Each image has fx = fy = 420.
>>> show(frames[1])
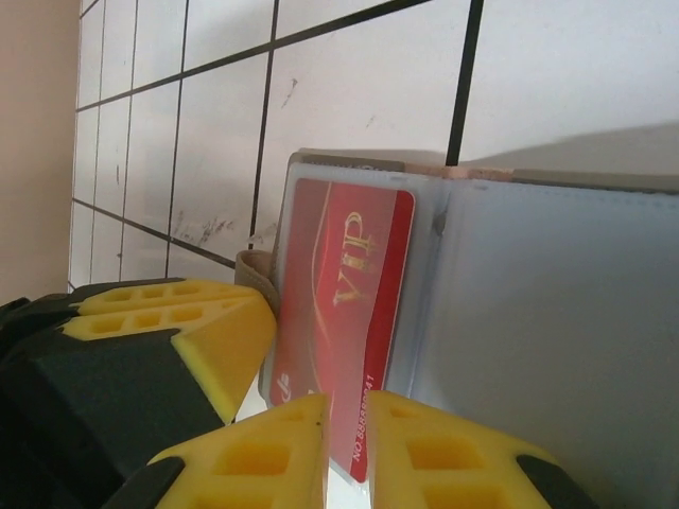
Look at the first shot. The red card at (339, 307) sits 1.7 inches from the gripper's fingertips.
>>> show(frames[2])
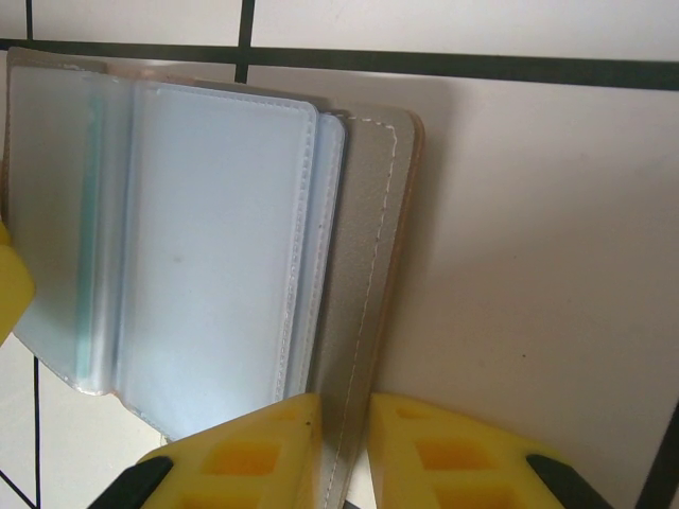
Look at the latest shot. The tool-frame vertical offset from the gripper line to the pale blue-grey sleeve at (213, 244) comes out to 1.2 inches up.
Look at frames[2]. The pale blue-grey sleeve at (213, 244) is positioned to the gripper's left.
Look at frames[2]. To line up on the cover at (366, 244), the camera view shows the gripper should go up.
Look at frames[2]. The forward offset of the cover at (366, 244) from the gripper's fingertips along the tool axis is 0.3 inches.
